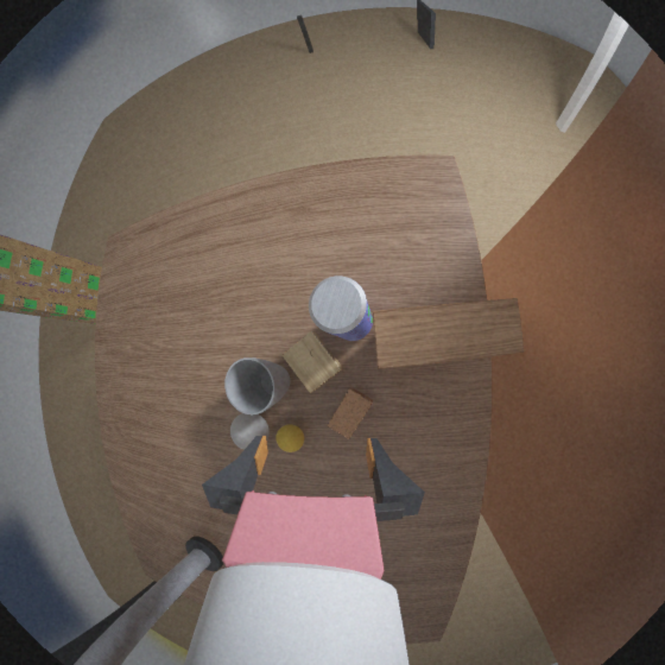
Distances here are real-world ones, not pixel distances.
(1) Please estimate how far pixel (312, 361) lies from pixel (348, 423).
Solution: About 94 millimetres
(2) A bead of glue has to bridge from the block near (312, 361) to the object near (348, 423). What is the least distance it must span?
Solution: About 27 millimetres
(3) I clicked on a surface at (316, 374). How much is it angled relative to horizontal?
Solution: About 0°
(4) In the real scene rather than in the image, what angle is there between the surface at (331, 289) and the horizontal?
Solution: About 0°
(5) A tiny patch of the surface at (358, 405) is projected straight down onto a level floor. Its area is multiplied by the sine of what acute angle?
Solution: About 90°
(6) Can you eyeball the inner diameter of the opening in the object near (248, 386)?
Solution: About 64 millimetres
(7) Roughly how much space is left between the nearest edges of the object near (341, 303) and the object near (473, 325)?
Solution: About 10 millimetres
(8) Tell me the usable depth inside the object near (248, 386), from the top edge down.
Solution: About 78 millimetres
